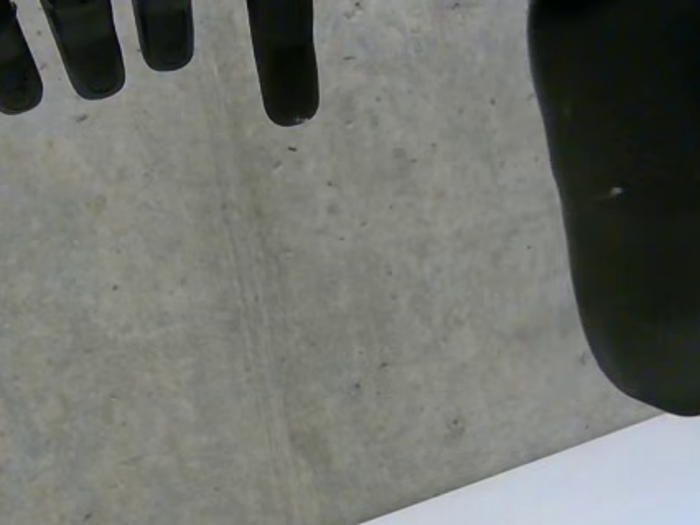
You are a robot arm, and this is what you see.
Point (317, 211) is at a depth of 71.5 centimeters.
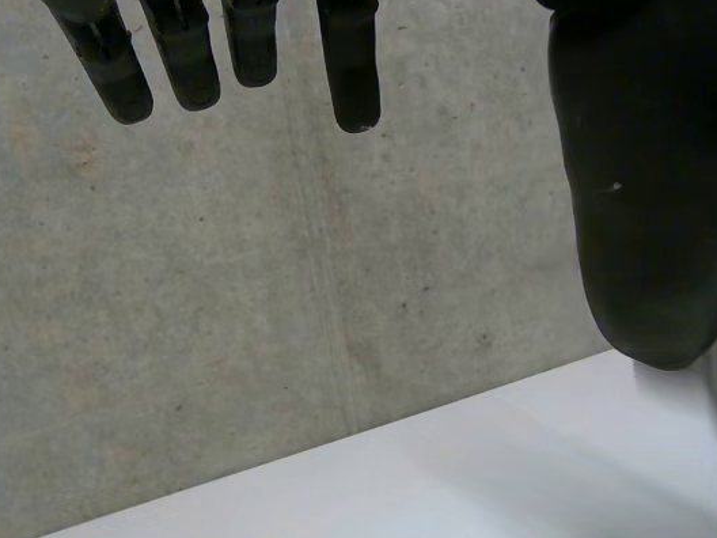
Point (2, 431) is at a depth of 58.8 centimeters.
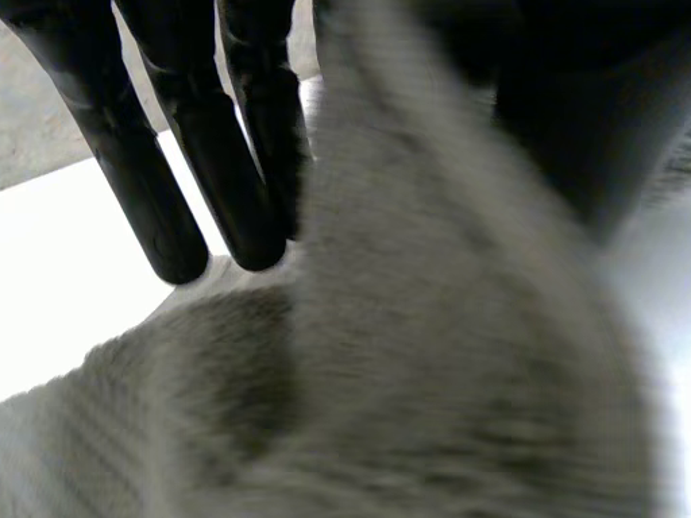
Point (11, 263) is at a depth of 42.8 centimeters.
